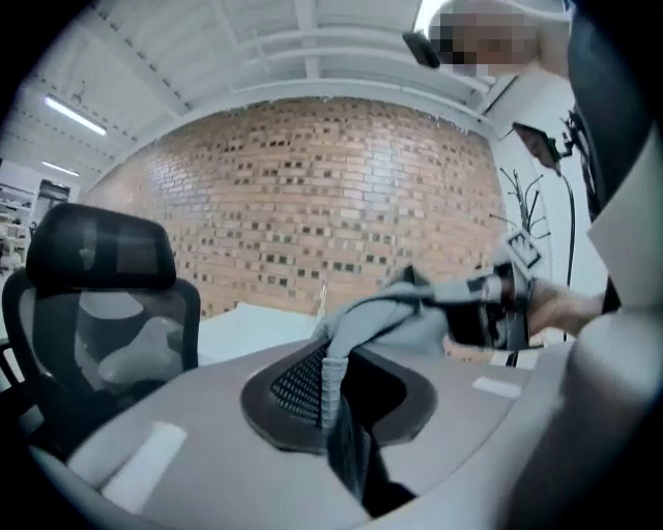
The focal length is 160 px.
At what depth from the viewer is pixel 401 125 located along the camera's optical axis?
906 mm

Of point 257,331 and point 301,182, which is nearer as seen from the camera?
point 257,331

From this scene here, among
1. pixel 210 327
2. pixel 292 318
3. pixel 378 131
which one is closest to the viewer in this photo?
pixel 210 327

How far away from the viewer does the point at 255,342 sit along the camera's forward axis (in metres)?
0.56

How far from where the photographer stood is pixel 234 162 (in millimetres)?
933

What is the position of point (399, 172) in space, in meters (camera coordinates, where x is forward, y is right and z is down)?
(0.887, 0.446, -0.583)

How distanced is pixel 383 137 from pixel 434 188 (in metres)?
0.51

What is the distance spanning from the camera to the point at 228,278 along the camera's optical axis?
0.88 meters

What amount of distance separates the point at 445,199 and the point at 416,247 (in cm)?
42.5

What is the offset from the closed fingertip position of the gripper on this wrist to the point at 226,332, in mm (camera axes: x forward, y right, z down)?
(450, -448, 247)

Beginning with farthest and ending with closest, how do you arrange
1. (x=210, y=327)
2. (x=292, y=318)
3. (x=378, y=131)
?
(x=378, y=131) > (x=292, y=318) > (x=210, y=327)

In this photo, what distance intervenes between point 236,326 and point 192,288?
1.133ft

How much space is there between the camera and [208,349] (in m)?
0.41

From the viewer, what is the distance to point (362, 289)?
854 mm

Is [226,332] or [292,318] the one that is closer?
[226,332]

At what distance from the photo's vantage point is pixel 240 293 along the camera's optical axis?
875 millimetres

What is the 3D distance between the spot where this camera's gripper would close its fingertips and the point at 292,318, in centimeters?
76.5

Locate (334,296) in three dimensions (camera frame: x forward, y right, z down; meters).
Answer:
(0.856, 0.020, 0.191)

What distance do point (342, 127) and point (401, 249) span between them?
0.95 m

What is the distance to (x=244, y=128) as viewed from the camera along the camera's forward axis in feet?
3.12

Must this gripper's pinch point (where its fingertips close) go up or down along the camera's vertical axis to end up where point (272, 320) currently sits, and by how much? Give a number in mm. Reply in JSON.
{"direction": "down", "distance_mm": 248}

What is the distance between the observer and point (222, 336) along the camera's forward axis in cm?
52.0

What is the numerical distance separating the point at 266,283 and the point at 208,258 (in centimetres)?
46.9

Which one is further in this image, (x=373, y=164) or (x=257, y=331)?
(x=373, y=164)

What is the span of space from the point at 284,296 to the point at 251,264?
0.28 m

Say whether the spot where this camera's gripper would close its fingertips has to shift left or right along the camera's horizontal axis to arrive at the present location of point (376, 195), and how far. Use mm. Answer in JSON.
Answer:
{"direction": "right", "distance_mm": 270}

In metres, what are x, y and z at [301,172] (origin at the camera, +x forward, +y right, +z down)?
(0.906, -0.180, -0.570)
